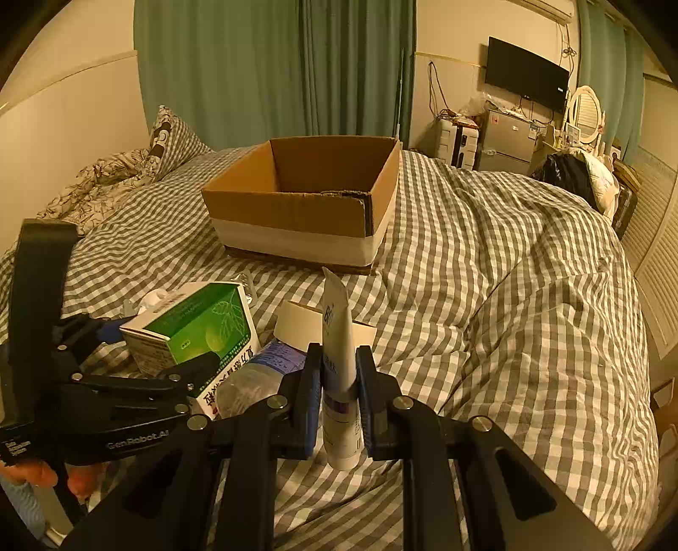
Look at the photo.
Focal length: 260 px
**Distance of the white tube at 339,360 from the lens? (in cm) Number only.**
9.6

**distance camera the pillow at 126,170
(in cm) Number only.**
54.8

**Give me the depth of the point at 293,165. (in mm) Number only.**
418

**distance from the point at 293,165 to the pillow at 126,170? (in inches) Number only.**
23.8

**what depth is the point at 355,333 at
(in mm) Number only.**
198

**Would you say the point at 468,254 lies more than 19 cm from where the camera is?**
yes

